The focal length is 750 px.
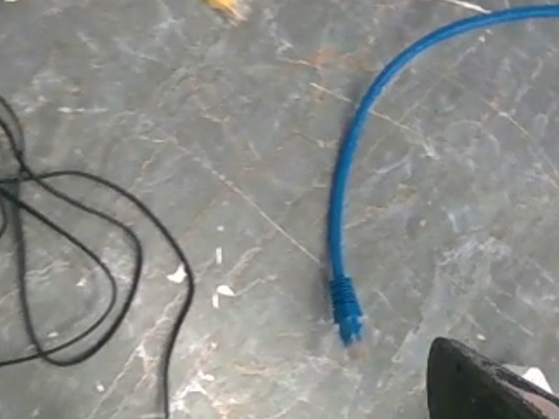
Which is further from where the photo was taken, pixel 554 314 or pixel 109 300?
pixel 554 314

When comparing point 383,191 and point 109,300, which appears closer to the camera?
point 109,300

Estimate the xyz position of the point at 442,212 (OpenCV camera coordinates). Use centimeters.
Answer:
(8.9, 0.2, 42.5)

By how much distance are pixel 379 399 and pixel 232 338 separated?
0.092 metres

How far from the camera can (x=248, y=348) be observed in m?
0.366

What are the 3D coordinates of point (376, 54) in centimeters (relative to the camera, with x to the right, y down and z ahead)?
(5.1, -8.2, 41.4)

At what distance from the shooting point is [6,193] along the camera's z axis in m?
0.313

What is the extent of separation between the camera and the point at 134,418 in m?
0.337

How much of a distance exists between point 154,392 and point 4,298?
0.268ft

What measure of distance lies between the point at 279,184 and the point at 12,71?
138 millimetres

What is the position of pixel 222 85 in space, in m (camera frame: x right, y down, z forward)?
(-0.029, -0.060, 0.372)

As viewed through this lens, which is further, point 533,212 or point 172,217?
point 533,212

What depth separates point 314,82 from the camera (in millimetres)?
395

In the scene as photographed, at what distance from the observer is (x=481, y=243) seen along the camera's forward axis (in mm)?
436

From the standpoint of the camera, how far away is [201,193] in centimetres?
36.2

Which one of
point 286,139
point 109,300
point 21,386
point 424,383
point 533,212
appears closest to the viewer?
point 21,386

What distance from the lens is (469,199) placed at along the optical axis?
43.4 cm

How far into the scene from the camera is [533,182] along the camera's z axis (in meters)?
0.457

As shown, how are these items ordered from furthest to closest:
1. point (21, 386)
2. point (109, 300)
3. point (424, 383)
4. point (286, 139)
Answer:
point (424, 383) > point (286, 139) > point (109, 300) > point (21, 386)

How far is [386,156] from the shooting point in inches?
16.21

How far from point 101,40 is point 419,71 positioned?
0.178 metres

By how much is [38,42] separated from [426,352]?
0.255 metres
